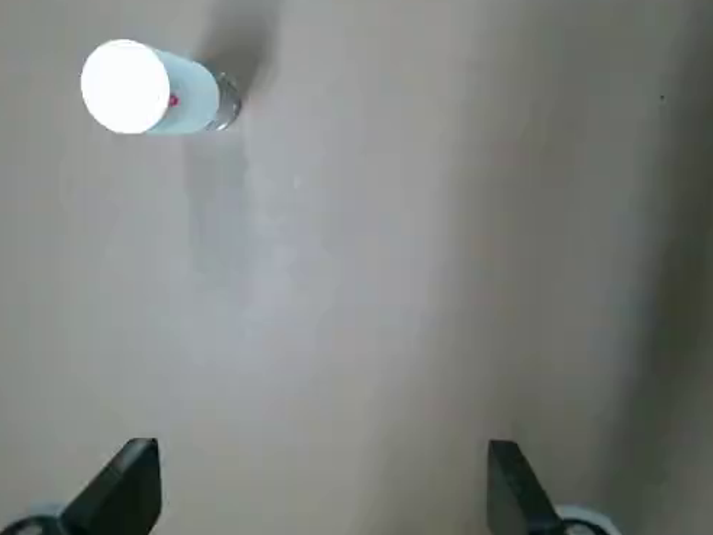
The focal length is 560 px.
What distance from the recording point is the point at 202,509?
643mm

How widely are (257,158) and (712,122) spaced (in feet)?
1.408

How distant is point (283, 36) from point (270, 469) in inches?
17.80

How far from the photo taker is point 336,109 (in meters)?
0.533

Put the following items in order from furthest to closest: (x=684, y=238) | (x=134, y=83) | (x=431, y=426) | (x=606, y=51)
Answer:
1. (x=431, y=426)
2. (x=684, y=238)
3. (x=606, y=51)
4. (x=134, y=83)

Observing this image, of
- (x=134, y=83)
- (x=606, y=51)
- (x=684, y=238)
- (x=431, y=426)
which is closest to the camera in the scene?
(x=134, y=83)

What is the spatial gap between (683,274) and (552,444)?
22.0 centimetres

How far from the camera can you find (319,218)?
0.558 m

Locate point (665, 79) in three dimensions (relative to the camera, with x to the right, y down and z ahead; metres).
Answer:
(0.284, -0.173, 0.511)

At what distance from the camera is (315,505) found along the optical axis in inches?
24.94

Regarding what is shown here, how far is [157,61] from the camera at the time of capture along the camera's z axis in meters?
0.362

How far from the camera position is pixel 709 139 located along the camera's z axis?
52.1 centimetres

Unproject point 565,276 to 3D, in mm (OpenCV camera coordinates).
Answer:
(208, 9, 558)

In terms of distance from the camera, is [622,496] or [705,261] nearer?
[705,261]

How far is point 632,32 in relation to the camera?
503 millimetres

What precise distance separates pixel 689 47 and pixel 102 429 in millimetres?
709

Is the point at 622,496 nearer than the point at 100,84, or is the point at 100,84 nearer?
the point at 100,84

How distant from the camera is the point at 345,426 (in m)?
0.609

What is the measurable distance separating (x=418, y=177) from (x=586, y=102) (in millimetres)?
170

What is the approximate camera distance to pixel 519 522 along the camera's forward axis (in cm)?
10.6

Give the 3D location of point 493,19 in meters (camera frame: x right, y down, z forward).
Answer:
(0.124, -0.225, 0.507)

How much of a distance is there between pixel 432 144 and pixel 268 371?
0.289 meters
